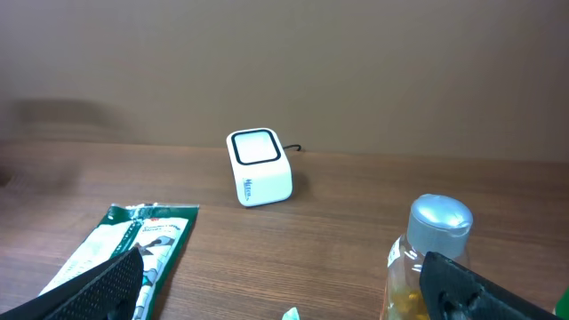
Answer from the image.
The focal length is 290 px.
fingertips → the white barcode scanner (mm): 356
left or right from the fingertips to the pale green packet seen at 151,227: left
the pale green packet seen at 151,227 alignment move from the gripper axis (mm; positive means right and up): -178, -174
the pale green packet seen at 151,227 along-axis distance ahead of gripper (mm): 242
